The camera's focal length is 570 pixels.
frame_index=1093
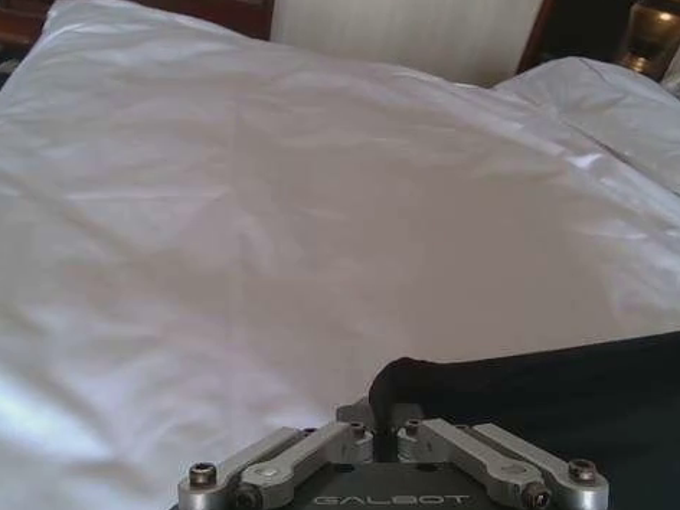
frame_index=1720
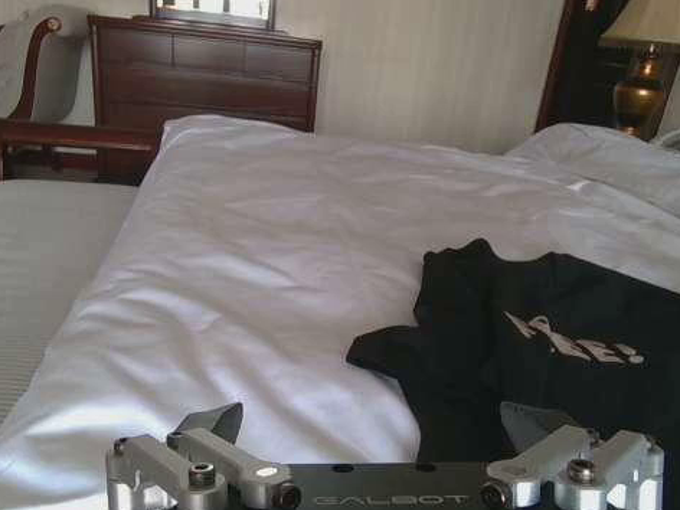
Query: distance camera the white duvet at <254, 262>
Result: Approximately 68.8 cm
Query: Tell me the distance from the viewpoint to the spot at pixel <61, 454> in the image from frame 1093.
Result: Approximately 32.6 cm
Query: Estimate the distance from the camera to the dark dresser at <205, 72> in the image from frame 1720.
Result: Approximately 301.4 cm
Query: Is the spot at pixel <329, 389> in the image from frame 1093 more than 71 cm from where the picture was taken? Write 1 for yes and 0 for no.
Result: 0
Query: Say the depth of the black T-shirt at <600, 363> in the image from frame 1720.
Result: Approximately 54.6 cm
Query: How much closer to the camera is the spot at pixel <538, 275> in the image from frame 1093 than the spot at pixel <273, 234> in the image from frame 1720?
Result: 14.8 cm
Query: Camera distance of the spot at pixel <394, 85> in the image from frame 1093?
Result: Approximately 122.9 cm
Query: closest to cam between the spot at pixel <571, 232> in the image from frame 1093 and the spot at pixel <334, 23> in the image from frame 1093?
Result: The spot at pixel <571, 232> in the image from frame 1093
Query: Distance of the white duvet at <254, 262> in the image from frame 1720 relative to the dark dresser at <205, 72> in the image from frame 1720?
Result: Approximately 258.6 cm
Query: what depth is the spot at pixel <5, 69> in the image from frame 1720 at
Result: Approximately 273.0 cm
